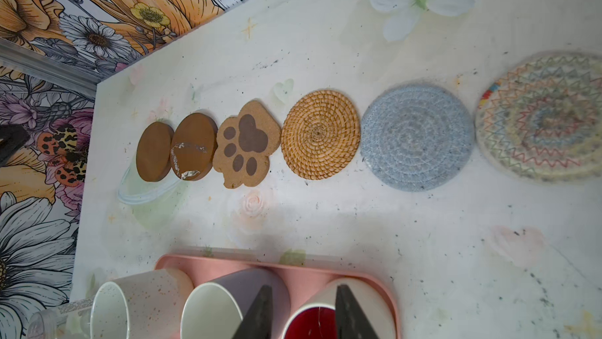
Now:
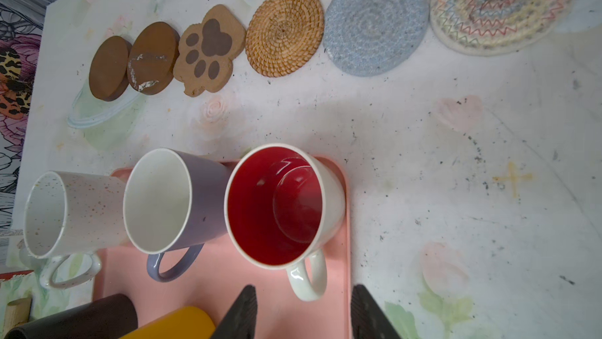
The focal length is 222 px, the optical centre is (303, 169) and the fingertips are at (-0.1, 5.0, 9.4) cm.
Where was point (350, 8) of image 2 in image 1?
[387, 118]
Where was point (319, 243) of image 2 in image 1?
out of view
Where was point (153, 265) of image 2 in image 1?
out of view
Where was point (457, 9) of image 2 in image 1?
[507, 132]
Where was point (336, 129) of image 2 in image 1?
[379, 243]
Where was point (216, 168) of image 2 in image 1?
[258, 277]
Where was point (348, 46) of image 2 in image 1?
[388, 158]
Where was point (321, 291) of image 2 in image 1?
out of view
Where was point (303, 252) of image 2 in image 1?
out of view
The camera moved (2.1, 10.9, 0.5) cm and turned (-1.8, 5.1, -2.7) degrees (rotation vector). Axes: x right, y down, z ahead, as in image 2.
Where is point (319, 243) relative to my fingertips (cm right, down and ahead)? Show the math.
Match in image 1: out of view, so can't triangulate
Depth by eye ≈ 15.7 cm
Right of the camera ≈ 1.1 cm
Down from the camera ≈ 4.9 cm
From the fingertips = (right, down, depth) − fingertips = (1.1, 4.9, 15.7) − (-0.1, 5.0, 9.4) = (1.2, -0.1, 6.3) cm
Would closing now pinch that exact spot? no
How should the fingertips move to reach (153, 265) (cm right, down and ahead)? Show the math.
Match in image 1: out of view, so can't triangulate
Depth by eye ≈ 20.7 cm
Right of the camera ≈ -13.9 cm
Down from the camera ≈ 8.2 cm
From the fingertips = (right, down, depth) − fingertips = (-13.9, 8.2, 20.7) − (-0.1, 5.0, 9.4) = (-13.8, 3.2, 11.3) cm
Would closing now pinch that exact spot? no
